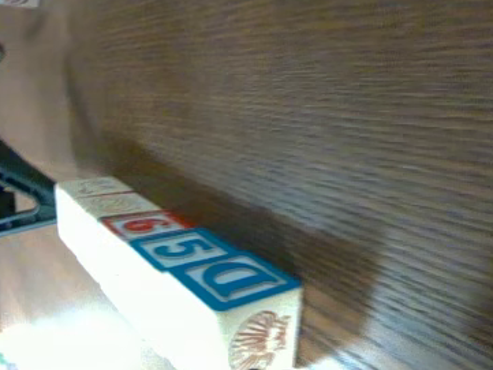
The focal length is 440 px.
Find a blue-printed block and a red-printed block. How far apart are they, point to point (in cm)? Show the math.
Blue-printed block: pixel (179, 249), depth: about 14.9 cm
Red-printed block: pixel (133, 225), depth: about 16.9 cm
Offset in the image plane: about 2.3 cm
Depth offset = 16.9 - 14.9 = 2.0 cm
Straight-line distance = sqrt(offset in the image plane^2 + depth offset^2) = sqrt(2.3^2 + 2.0^2) = 3.0 cm
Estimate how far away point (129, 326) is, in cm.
26.0
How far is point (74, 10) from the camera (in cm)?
24.6
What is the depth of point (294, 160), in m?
0.124
